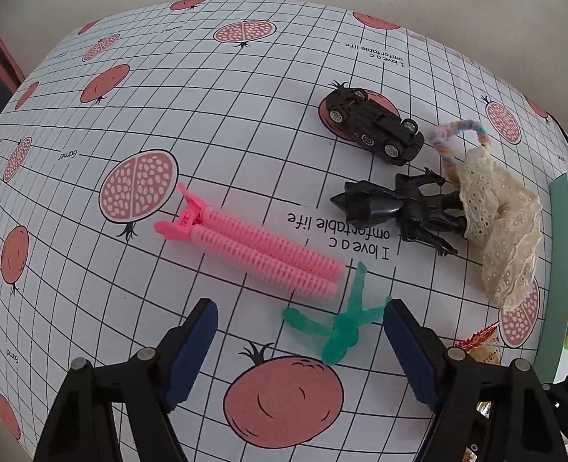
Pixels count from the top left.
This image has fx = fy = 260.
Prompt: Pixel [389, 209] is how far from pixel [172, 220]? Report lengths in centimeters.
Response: around 13.9 centimeters

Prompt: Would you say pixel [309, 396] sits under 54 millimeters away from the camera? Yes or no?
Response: no

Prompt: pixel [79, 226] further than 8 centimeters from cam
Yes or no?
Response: yes

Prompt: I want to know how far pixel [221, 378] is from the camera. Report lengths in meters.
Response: around 0.132 meters

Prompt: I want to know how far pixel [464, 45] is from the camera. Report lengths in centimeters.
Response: around 26.2 centimeters

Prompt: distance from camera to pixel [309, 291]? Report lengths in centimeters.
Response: around 13.0 centimeters

